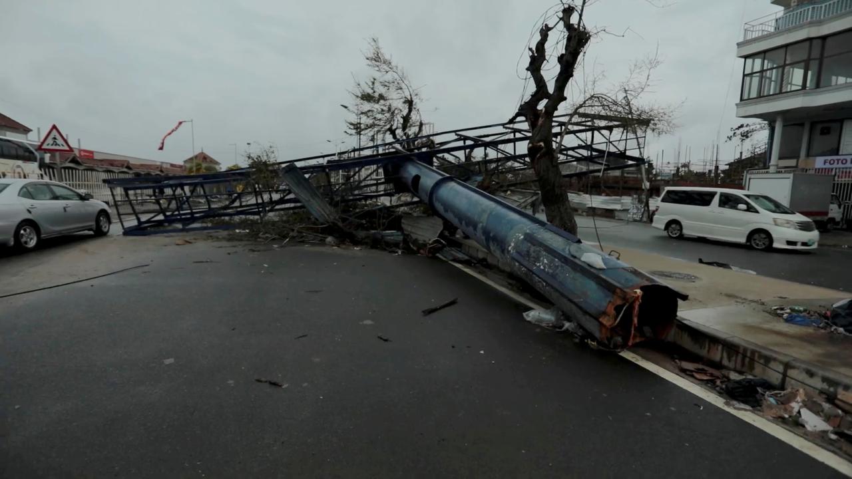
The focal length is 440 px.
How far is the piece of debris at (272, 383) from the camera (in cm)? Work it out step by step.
Edge pixels: (255, 378), (285, 387)
Actual size ≈ 26.8 cm
Size in pixels = √((285 - 255)² + (387 - 378)²) = 31 px
Depth = focal length · actual size / size in pixels = 440 · 26.8 / 31 = 380.4 cm
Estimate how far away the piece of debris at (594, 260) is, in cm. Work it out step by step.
Edge pixels: (581, 256), (606, 268)
Actual size ≈ 30.3 cm
Size in pixels = √((606 - 581)² + (268 - 256)²) = 28 px
Depth = focal length · actual size / size in pixels = 440 · 30.3 / 28 = 476.1 cm
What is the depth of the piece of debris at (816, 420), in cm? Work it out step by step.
Edge pixels: (799, 409), (832, 429)
Actual size ≈ 29.1 cm
Size in pixels = √((832 - 799)² + (429 - 409)²) = 39 px
Depth = focal length · actual size / size in pixels = 440 · 29.1 / 39 = 328.3 cm
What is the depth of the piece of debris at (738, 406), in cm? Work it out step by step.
Edge pixels: (724, 401), (752, 409)
Actual size ≈ 23.9 cm
Size in pixels = √((752 - 724)² + (409 - 401)²) = 29 px
Depth = focal length · actual size / size in pixels = 440 · 23.9 / 29 = 362.6 cm
